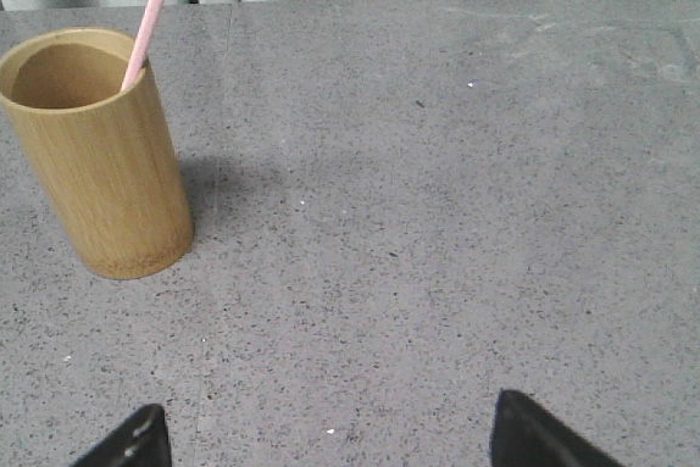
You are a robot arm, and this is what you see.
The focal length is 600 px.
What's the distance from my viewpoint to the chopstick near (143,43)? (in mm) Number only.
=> 302
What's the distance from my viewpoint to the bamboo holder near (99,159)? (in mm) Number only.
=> 311
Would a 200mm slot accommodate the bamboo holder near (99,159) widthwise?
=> Yes
